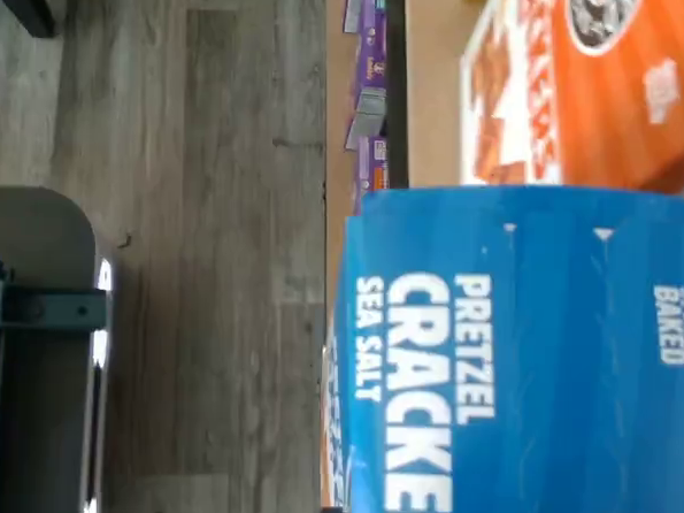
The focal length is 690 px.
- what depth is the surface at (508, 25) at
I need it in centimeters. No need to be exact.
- I'd estimate 28 centimeters.
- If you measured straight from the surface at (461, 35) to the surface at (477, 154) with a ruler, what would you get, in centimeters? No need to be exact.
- The distance is about 10 centimeters.
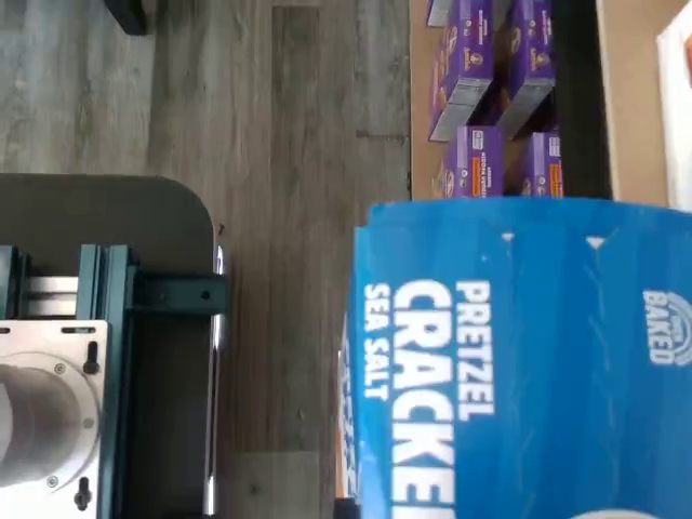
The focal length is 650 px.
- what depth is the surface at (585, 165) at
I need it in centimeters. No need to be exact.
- I'd estimate 36 centimeters.
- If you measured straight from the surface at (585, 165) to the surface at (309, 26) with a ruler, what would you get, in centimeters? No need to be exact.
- The distance is about 90 centimeters.
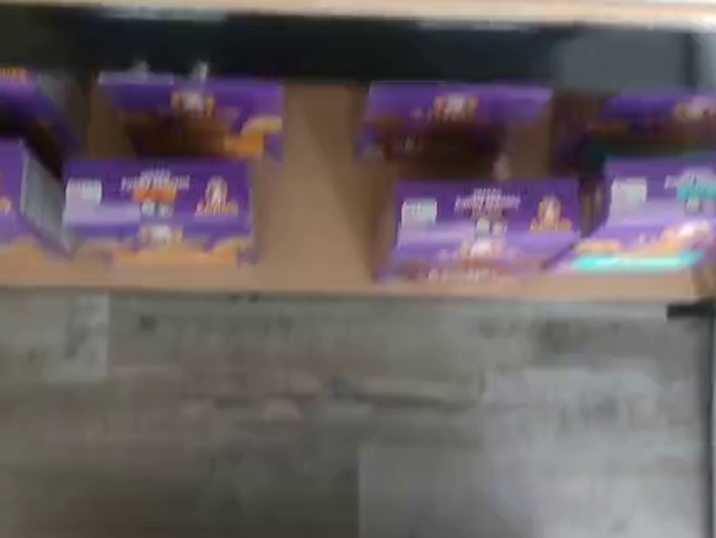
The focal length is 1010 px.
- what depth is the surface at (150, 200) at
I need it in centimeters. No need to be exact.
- I'd estimate 74 centimeters.
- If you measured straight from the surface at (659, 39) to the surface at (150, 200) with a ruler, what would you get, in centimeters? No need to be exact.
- The distance is about 48 centimeters.
